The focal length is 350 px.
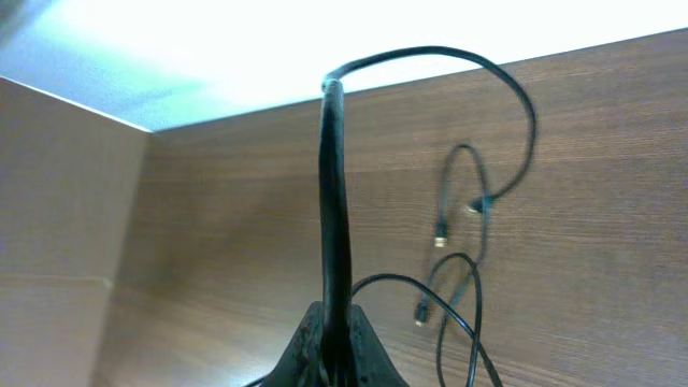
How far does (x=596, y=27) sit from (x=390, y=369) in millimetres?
499

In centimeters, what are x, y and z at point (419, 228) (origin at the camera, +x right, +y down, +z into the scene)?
(11.2, 5.0, 49.6)

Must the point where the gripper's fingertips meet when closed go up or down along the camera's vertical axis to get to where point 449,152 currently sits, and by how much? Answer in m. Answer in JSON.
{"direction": "up", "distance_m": 0.094}

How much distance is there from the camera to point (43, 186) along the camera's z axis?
2.593 feet

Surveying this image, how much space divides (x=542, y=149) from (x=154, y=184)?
884mm

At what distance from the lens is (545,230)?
0.413m

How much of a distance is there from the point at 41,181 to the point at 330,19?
77.4 centimetres

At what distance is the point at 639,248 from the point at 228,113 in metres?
0.752

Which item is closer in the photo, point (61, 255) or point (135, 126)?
point (61, 255)

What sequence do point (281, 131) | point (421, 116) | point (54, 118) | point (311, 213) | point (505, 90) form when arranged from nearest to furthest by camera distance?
1. point (505, 90)
2. point (421, 116)
3. point (311, 213)
4. point (281, 131)
5. point (54, 118)

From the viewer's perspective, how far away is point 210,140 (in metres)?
0.821

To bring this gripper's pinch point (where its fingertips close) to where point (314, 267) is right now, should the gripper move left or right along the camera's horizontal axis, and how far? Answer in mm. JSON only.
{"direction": "left", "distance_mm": 44}

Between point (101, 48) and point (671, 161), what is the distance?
0.821 meters

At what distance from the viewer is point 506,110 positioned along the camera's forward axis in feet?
1.540

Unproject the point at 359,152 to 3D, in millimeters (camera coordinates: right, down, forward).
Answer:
(31, -69, 584)

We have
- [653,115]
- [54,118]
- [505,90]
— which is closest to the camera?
[653,115]

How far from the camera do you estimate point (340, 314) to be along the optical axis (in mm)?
79

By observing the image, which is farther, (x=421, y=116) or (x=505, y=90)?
(x=421, y=116)

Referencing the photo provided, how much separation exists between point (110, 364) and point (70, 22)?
2.466 feet

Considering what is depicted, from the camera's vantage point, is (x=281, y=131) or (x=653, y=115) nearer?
(x=653, y=115)

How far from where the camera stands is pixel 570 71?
438mm

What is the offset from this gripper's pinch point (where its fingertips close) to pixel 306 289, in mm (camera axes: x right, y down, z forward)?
(-56, 124, 482)

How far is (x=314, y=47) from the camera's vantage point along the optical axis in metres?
0.514

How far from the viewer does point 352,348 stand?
6.9 centimetres

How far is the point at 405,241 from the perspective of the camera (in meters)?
0.504

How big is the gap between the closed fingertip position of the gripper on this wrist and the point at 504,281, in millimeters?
392

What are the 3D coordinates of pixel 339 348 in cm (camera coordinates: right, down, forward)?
(0.0, 3.4, 7.5)
